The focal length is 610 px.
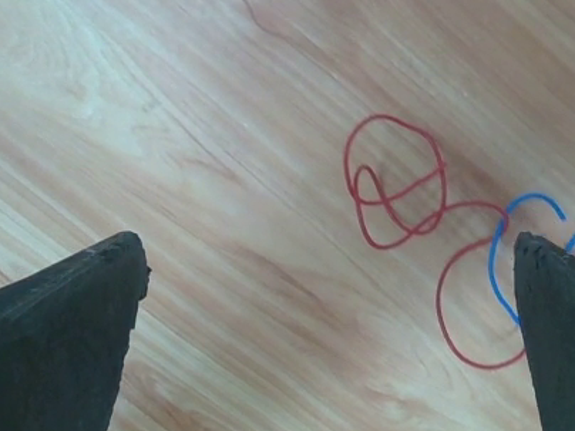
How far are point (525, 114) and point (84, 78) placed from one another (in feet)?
0.632

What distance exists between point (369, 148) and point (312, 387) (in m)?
0.119

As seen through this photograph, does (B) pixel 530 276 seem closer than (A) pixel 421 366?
Yes

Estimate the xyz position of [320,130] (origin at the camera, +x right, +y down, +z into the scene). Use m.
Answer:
(0.015, -0.037, 0.260)

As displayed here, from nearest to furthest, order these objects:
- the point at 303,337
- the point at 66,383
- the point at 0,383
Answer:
the point at 0,383 < the point at 66,383 < the point at 303,337

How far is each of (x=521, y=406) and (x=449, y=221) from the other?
0.308ft

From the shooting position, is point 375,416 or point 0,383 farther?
point 375,416

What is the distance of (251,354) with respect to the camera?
0.982ft

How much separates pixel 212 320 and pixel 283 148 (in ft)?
0.302

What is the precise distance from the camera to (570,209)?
24.4cm

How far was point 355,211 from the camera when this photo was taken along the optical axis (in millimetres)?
267

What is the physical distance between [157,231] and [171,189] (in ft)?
0.072

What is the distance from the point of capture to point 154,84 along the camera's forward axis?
27.2cm

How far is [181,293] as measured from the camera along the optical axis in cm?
29.9

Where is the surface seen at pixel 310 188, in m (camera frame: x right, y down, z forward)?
(0.011, -0.012, 0.269)

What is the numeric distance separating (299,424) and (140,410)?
0.083m

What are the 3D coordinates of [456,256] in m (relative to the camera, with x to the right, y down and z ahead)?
(0.074, 0.018, 0.261)

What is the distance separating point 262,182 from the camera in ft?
0.897

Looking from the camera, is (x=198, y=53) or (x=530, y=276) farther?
(x=198, y=53)

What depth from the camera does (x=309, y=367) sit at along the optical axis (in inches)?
11.57

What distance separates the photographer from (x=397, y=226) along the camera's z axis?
0.264m

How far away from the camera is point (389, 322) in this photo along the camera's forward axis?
0.912ft

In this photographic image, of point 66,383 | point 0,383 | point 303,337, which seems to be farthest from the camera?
point 303,337
